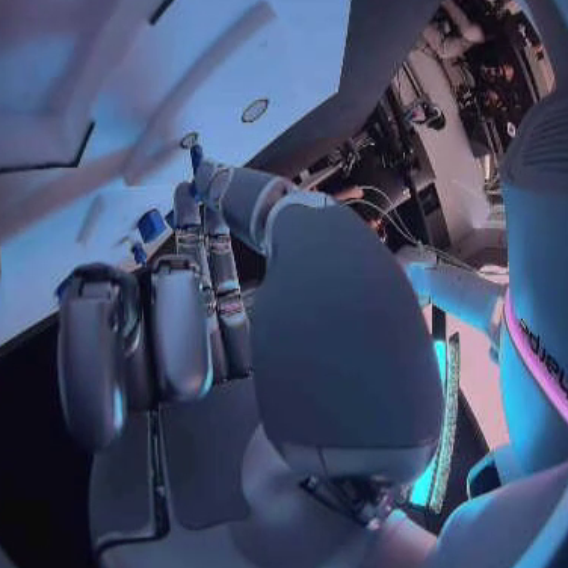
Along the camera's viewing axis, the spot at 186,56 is 0.055 metres out.
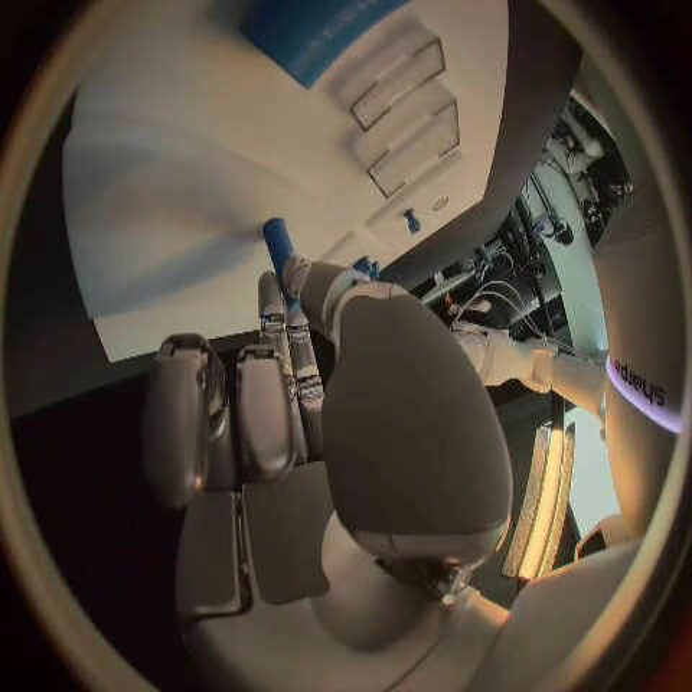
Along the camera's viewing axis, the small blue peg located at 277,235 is 0.127 metres out.
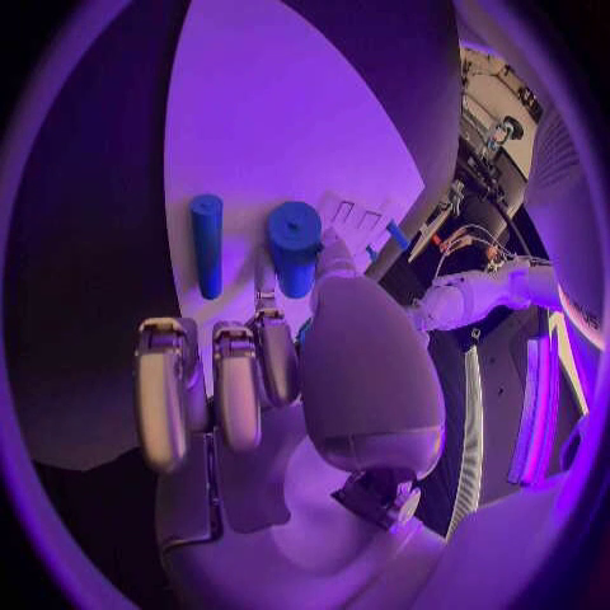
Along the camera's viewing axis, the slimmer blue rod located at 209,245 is 0.070 metres out.
